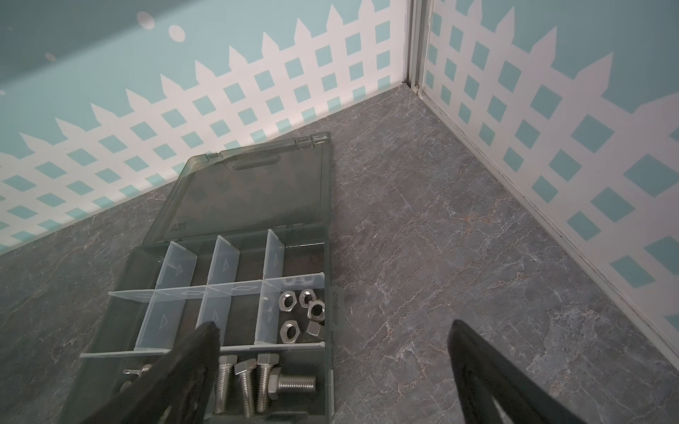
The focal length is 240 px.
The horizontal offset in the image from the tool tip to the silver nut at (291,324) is 4.9 cm to the left.
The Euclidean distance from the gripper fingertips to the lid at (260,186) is 36.7 cm.
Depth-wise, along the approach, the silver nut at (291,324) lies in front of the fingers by 13.5 cm.
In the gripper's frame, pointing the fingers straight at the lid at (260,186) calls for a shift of 12.7 cm to the left and 8.1 cm down.
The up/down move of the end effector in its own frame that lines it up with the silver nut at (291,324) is 16.7 cm down.
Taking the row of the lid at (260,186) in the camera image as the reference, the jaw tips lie below it.
